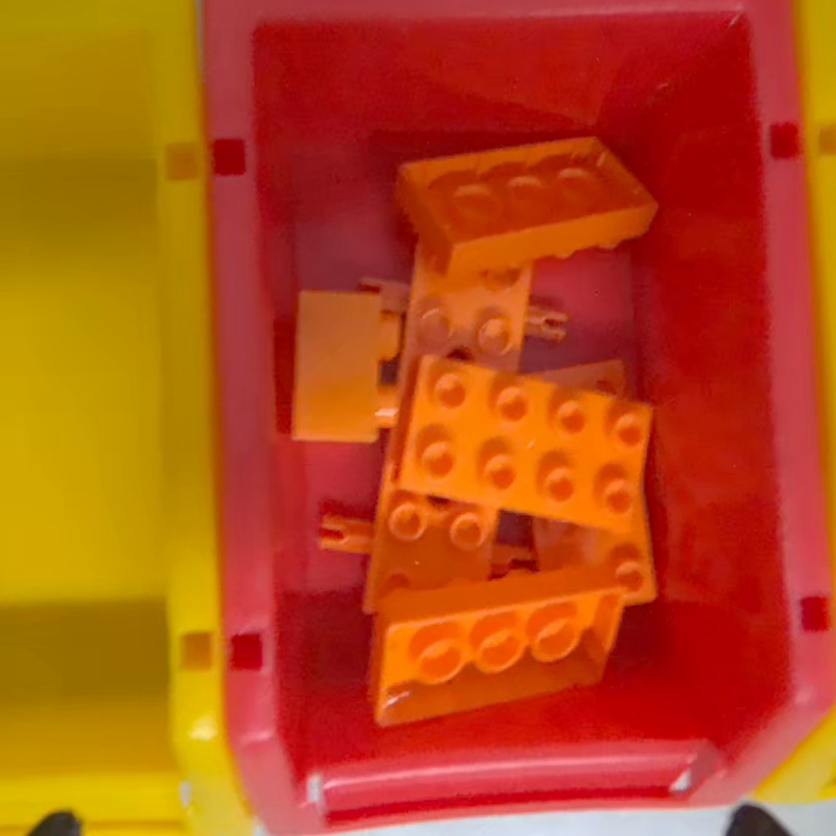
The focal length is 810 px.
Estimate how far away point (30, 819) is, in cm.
19.0
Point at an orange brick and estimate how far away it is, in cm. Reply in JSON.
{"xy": [506, 442], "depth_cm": 20.4}
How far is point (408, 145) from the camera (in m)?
0.22
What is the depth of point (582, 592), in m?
0.20
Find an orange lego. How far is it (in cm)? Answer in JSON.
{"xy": [539, 201], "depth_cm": 21.1}
